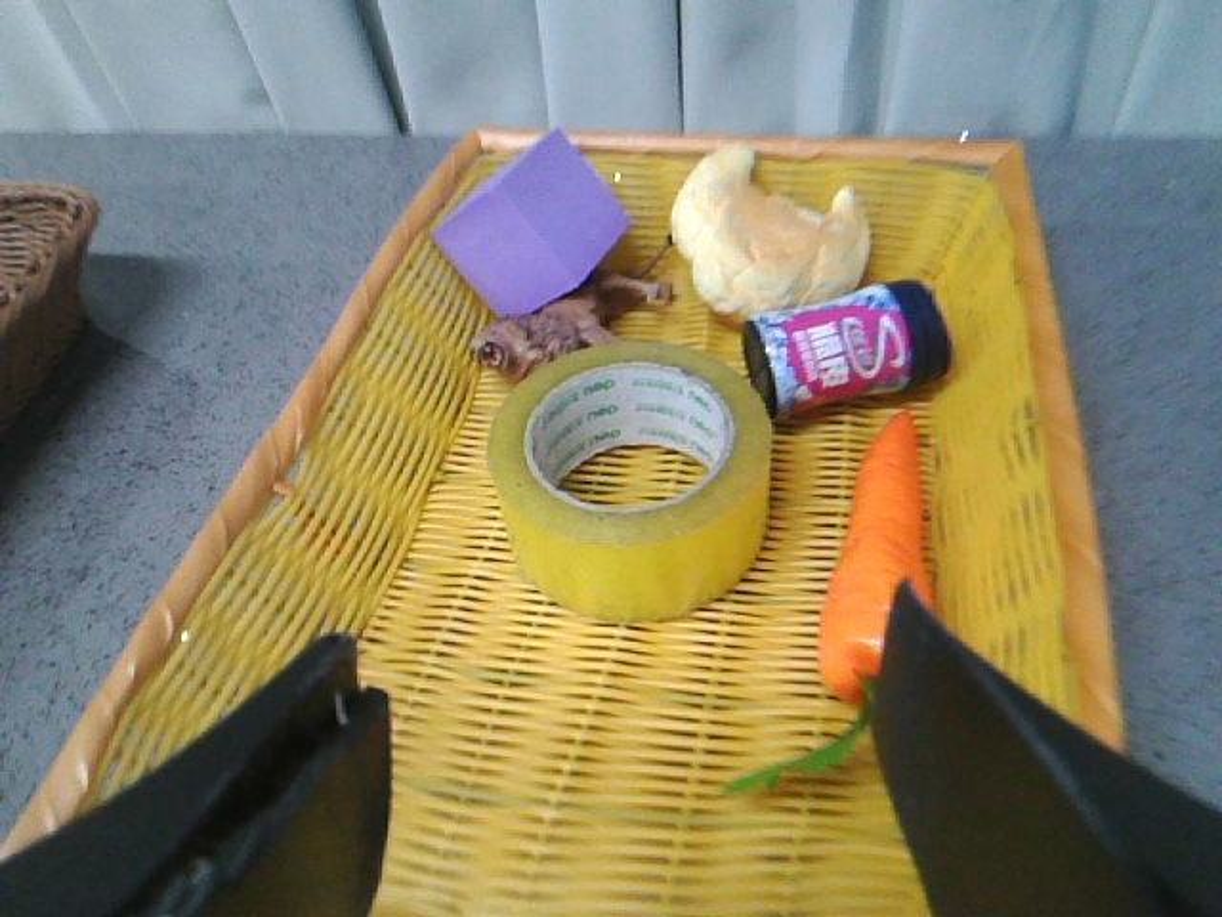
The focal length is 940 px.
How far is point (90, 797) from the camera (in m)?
0.27
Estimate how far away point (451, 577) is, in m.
0.39
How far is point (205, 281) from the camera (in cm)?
55.3
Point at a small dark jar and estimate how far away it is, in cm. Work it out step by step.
Location: (850, 348)
Edge pixels: (837, 300), (859, 397)
Apparent size = sqrt((859 - 837)^2 + (397 - 300)^2) = 99 px
True size ≈ 4.3 cm
Distance from the camera = focal length * true size / apparent size = 940 * 4.3 / 99 = 40.8 cm
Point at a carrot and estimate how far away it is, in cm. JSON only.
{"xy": [879, 545], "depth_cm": 33.6}
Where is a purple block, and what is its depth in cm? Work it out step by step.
Location: (537, 218)
Edge pixels: (470, 285), (600, 176)
Apparent size = sqrt((600 - 470)^2 + (285 - 176)^2) = 170 px
True size ≈ 8.3 cm
Distance from the camera = focal length * true size / apparent size = 940 * 8.3 / 170 = 45.9 cm
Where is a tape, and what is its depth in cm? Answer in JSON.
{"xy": [631, 480], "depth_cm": 41.8}
